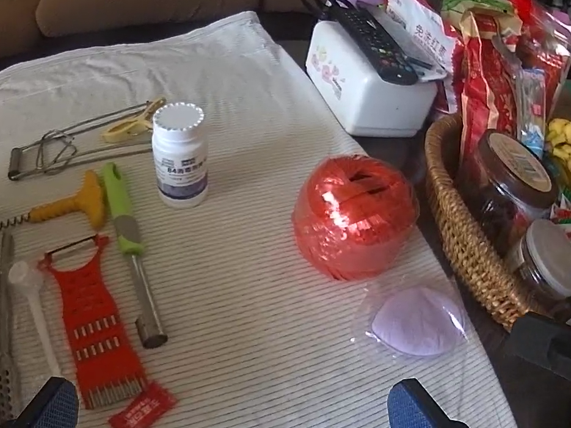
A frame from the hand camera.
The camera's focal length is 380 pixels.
If the arm must approach the yellow corkscrew from the side without crossing over the white pill bottle near (180, 154) in the image, should it come from the left or right?
(A) left
(B) right
(A) left
Would the left arm have the shorter reach to the red grater, if arms stood at the photo's left and right edges?
(A) yes
(B) no
(A) yes
If this photo is mirrored horizontally, which side of the white pill bottle near (180, 154) will the yellow corkscrew be on, left or right?
(A) left
(B) right
(B) right
Assuming grippers parked at each side edge of the image and the closer one picks things up, will the right gripper pick up the red grater?
(A) yes
(B) no
(B) no
Which vertical rule-of-thirds line is the wicker basket near (461, 228) farther from: left or right?
(A) left
(B) right
(A) left
Cropping away the lower part of the picture bit by bit, which of the red grater or the yellow corkscrew is the last to remain?
(A) the red grater
(B) the yellow corkscrew
(B) the yellow corkscrew
